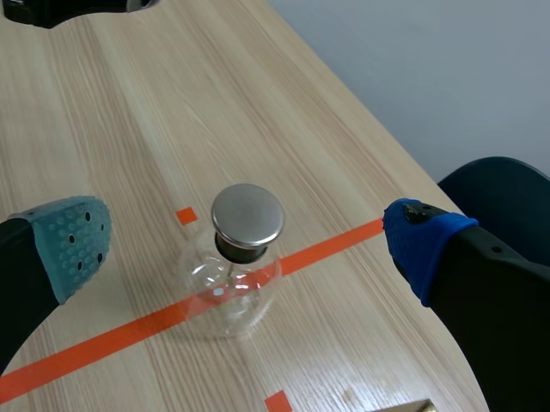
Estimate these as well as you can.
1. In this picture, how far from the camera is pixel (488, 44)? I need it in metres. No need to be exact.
0.81 metres
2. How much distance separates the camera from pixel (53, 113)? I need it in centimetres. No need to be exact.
43 centimetres
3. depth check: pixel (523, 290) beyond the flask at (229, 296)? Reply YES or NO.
NO
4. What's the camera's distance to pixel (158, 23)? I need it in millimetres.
608 millimetres
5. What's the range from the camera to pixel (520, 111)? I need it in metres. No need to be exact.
0.92 metres
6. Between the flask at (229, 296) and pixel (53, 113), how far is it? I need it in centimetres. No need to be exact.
33 centimetres
